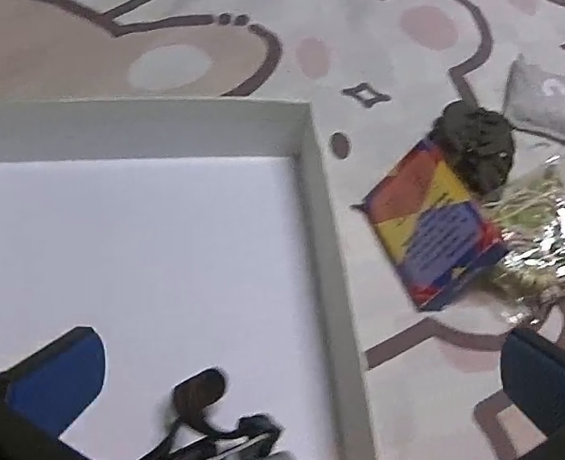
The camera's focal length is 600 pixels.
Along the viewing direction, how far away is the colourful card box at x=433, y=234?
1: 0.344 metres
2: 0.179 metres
1: 0.344 metres
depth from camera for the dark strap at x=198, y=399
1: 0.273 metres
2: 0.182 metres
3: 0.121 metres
1: 0.273 metres
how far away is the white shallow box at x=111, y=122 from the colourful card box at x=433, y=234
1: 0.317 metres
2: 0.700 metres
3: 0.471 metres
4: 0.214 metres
4: 0.214 metres
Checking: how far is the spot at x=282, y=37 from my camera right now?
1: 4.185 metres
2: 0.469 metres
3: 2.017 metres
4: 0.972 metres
2: 0.469 metres
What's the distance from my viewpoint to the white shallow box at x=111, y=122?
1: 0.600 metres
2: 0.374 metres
2: 0.374 metres
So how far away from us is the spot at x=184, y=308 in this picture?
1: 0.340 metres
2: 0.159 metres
1: 0.340 metres
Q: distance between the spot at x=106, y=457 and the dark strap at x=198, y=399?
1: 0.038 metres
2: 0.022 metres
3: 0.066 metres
3: 0.066 metres
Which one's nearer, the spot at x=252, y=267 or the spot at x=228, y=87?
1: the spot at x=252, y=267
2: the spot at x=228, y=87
1: the spot at x=252, y=267
